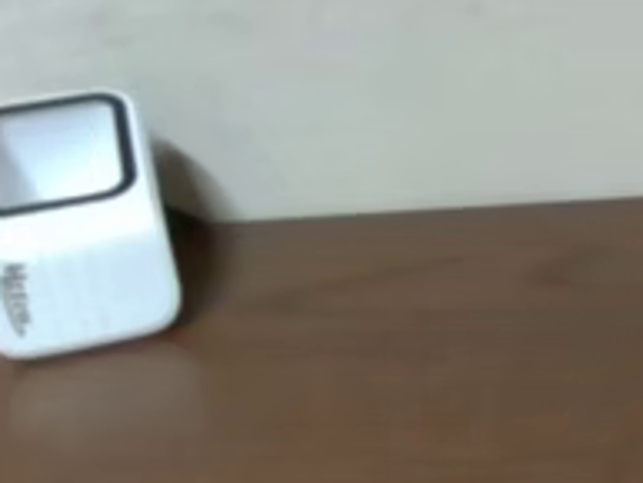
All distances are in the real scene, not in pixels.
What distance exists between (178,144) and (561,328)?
9.57 inches

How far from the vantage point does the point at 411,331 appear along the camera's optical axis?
1.632 feet

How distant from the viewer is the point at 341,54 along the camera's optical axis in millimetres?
576

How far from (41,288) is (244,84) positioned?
0.160 m

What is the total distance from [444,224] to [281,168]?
0.304 ft

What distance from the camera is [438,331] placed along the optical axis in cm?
49.4

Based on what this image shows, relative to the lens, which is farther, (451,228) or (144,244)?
(451,228)

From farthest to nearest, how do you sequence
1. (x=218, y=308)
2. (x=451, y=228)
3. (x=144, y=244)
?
(x=451, y=228) → (x=218, y=308) → (x=144, y=244)

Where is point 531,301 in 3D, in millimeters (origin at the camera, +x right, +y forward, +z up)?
(99, 506, -28)

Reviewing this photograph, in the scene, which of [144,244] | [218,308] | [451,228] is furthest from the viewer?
[451,228]

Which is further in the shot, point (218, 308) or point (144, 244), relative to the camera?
point (218, 308)

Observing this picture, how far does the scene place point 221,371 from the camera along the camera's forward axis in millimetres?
493

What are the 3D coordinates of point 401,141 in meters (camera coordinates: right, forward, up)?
(0.045, 0.591, 0.053)

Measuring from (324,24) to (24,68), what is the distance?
6.22 inches

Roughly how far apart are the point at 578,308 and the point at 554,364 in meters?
0.049

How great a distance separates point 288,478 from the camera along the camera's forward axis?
414mm

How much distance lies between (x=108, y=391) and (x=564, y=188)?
0.851 ft

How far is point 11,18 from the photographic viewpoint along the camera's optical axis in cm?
60.1

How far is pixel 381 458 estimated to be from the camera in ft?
1.360

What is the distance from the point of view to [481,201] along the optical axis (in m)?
0.599

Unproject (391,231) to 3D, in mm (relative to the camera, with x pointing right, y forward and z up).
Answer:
(40, 601, 5)

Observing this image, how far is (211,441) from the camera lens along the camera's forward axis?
44.5 centimetres

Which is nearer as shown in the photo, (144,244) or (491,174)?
(144,244)
